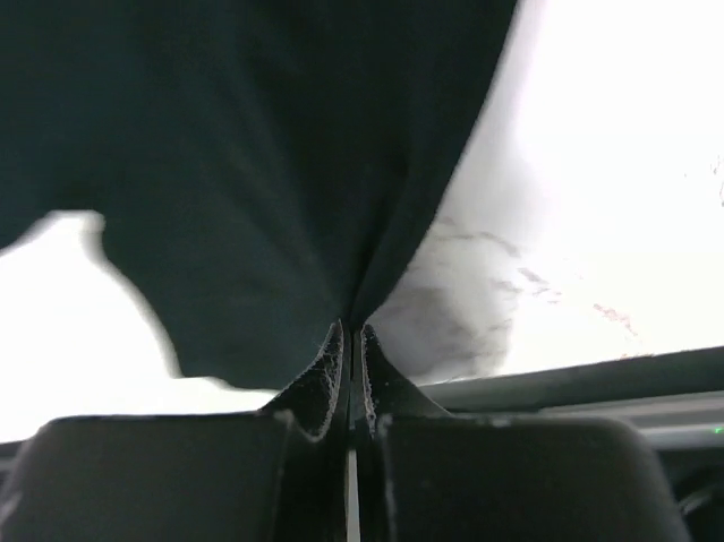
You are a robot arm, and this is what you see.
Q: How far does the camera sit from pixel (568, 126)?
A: 0.150m
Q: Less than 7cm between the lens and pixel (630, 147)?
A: no
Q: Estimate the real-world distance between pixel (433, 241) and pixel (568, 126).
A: 0.064m
